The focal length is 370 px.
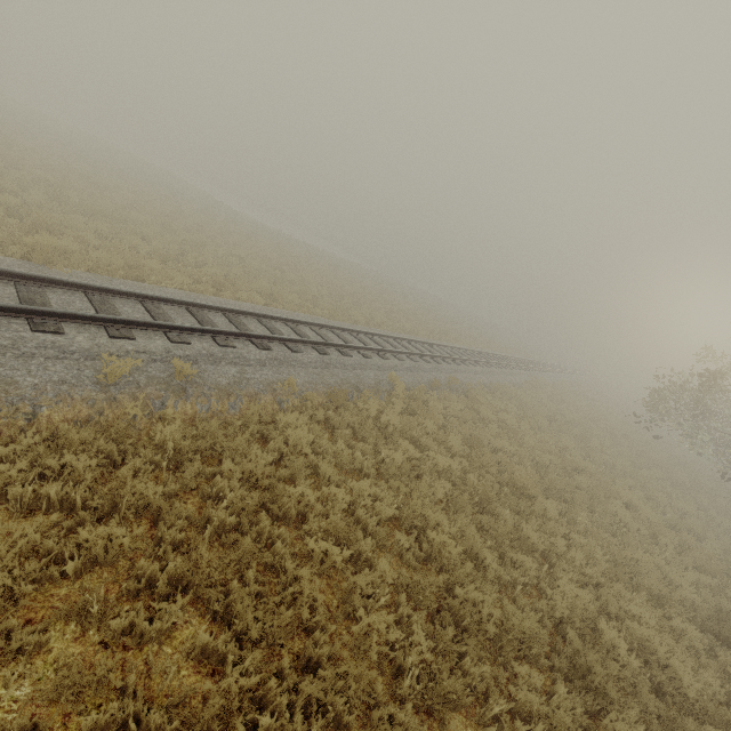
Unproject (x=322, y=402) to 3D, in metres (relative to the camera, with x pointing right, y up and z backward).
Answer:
(-1.08, -0.94, -9.21)

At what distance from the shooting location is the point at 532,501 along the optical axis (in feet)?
30.6

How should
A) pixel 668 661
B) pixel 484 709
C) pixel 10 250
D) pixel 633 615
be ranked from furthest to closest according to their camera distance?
pixel 10 250 → pixel 633 615 → pixel 668 661 → pixel 484 709

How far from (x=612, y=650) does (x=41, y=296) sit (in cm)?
1168

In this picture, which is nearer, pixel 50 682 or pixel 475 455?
pixel 50 682

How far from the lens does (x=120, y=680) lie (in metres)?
3.07

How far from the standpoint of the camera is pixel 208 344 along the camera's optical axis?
8305 millimetres

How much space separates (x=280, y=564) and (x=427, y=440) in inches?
217

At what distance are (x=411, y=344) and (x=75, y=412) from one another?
14.2 meters

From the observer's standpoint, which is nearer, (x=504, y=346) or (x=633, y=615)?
(x=633, y=615)

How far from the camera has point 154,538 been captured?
4.45m

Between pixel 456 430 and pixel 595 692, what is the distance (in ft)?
23.3

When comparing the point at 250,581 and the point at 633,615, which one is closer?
the point at 250,581

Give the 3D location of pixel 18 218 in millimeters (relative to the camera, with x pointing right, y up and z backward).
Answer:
(-10826, 4583, -11414)

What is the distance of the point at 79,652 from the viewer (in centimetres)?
331

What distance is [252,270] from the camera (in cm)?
1827

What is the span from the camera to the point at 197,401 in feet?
22.1

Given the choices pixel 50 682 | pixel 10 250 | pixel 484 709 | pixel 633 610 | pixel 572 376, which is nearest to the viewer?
pixel 50 682

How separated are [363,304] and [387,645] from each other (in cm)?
2141

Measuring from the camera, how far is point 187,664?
11.8ft

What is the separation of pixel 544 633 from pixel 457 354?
1626 centimetres

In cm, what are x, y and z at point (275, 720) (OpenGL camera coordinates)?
(-84, -331, -341)

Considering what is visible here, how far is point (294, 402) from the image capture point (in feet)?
27.9
